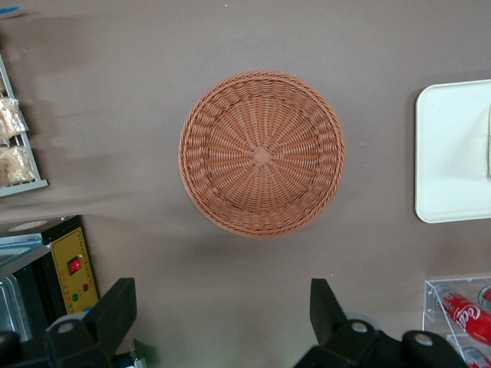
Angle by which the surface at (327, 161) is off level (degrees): 56°
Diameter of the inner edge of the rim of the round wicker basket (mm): 274 mm
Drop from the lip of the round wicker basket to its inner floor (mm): 44 mm
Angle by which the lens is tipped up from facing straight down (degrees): 9°
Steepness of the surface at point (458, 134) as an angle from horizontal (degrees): 0°
